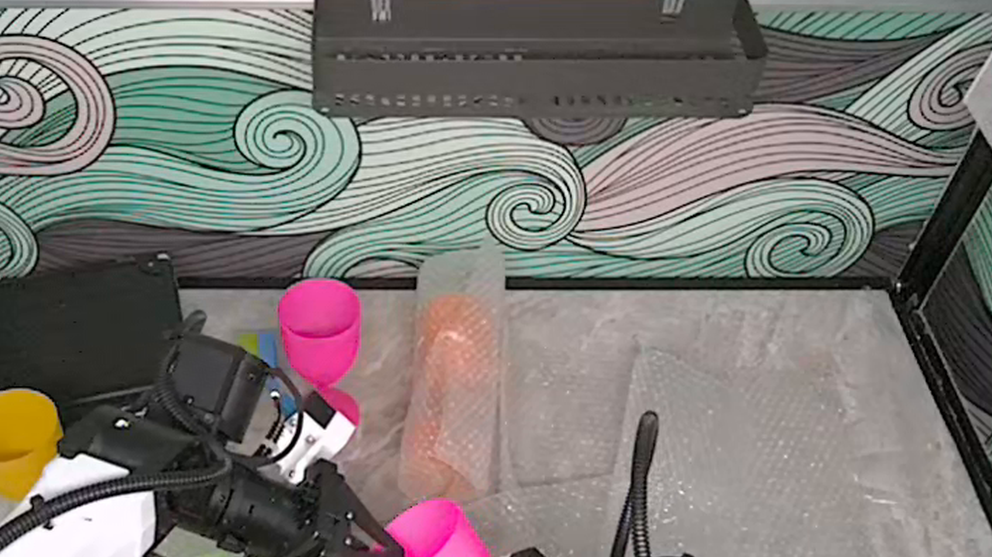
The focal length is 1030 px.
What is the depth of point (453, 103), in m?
1.052
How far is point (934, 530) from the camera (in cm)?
101.9
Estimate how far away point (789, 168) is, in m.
1.167
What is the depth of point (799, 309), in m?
1.216
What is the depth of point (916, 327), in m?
1.261
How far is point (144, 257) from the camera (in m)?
1.185
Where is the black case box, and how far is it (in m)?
(106, 333), 1.204 m
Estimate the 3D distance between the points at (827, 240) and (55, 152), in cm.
90.9
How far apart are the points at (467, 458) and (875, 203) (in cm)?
60.8
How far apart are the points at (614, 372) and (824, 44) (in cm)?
39.7
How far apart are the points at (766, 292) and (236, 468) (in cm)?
79.2
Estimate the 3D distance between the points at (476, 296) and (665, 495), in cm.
28.6
